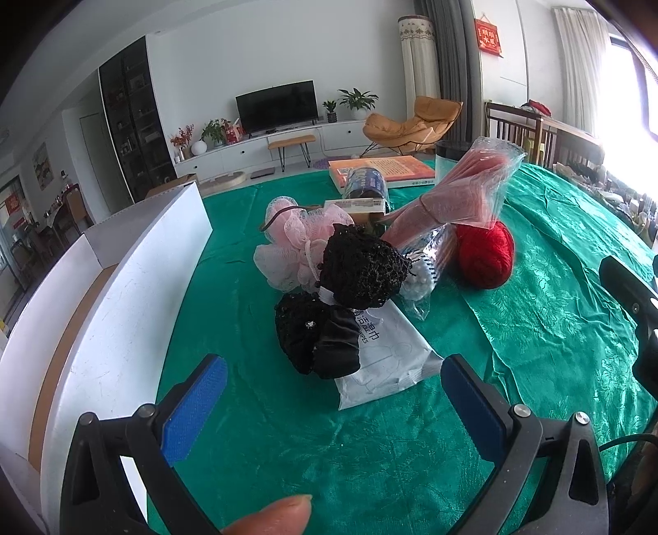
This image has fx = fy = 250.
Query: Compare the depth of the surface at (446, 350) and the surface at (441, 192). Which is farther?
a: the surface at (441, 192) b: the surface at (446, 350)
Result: b
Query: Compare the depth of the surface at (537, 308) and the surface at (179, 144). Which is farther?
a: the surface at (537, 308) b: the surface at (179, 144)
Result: b
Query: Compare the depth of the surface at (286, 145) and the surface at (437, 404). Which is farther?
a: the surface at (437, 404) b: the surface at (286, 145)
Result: b
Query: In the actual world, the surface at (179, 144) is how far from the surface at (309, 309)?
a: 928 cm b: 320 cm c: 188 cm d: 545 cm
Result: b
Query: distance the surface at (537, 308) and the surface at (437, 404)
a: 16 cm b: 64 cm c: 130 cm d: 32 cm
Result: a
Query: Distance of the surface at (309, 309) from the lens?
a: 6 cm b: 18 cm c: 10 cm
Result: b
